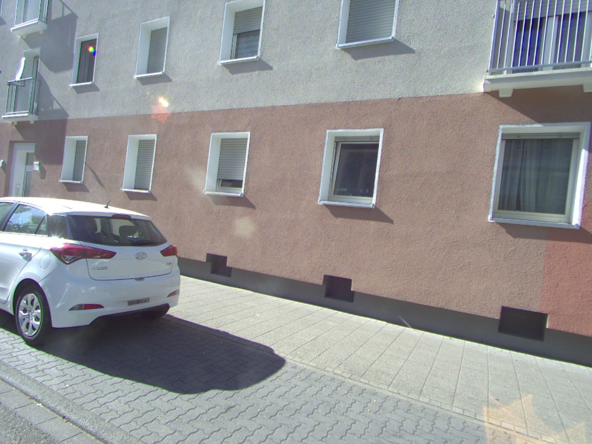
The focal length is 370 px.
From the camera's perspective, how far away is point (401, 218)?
619cm

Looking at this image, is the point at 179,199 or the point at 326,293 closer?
the point at 326,293

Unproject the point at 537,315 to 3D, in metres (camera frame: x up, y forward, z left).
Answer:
(-1.35, 5.52, -3.60)

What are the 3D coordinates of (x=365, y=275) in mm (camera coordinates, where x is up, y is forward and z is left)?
(-897, 6375, -1204)

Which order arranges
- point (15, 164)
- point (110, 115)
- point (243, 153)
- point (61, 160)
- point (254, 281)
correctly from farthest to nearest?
point (15, 164) > point (61, 160) > point (110, 115) > point (243, 153) > point (254, 281)

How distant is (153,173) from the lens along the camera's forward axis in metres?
8.97

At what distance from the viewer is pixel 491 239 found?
555 centimetres

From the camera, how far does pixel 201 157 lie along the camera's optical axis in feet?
27.3

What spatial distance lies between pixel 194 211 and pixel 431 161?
5093 millimetres

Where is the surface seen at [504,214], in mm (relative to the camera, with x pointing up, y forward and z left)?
(118, 5873, -3296)

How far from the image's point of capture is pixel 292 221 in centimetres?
713

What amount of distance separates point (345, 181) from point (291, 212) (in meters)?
1.20

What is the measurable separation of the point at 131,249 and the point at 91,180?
7.29m

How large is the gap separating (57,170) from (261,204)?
7479 millimetres

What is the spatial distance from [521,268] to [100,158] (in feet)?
33.3

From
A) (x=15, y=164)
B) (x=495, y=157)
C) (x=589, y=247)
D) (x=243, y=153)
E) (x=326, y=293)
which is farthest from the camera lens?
(x=15, y=164)

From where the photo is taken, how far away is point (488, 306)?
5481 mm

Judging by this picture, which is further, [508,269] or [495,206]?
[495,206]

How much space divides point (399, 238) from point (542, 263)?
2.02m

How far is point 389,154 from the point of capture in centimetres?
637

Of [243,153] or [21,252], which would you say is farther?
[243,153]

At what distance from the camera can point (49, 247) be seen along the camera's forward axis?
12.0ft

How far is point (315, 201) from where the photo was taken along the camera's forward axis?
6930mm
